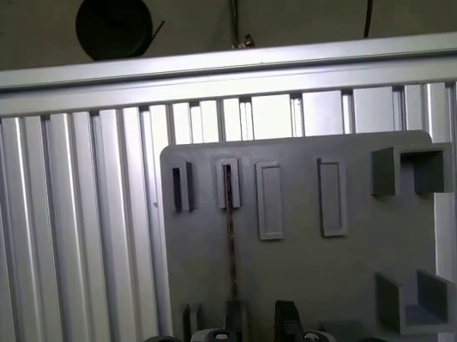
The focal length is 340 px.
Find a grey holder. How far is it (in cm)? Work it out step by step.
Location: (428, 316)
Opposite edges: (376, 304), (452, 300)
Apparent span = √((452 - 376)² + (304 - 300)²) = 76 px
True span ≈ 5.0 cm
Depth = focal length · true span / apparent span = 340 · 5.0 / 76 = 22.4 cm
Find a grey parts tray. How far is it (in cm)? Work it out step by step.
Location: (315, 235)
Opposite edges: (166, 245), (434, 245)
Apparent span = 434 - 166 = 268 px
True span ≈ 20.6 cm
Depth = focal length · true span / apparent span = 340 · 20.6 / 268 = 26.1 cm
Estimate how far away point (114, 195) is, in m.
0.269
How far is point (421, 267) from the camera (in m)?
0.259
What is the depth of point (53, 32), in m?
1.063
